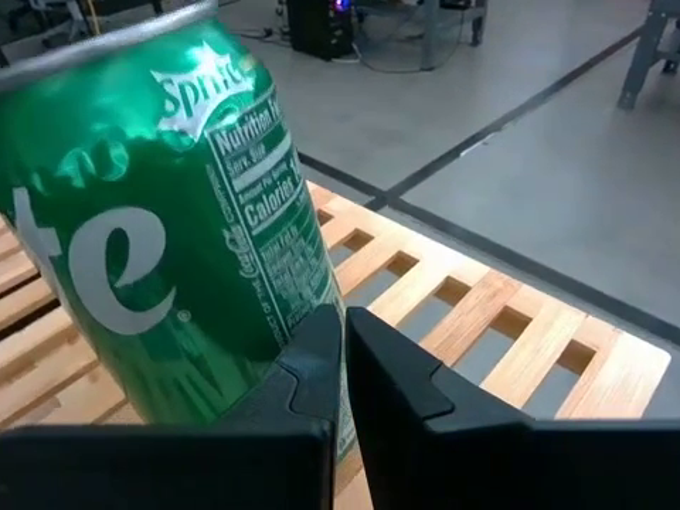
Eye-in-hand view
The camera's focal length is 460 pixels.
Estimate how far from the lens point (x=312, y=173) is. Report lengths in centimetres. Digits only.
222.9
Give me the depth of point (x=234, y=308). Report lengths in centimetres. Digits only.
10.3
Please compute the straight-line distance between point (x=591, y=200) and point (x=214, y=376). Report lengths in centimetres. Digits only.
210.9
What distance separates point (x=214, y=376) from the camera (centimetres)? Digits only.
10.7
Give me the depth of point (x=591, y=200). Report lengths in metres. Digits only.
1.926
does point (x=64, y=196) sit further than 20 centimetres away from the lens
nope
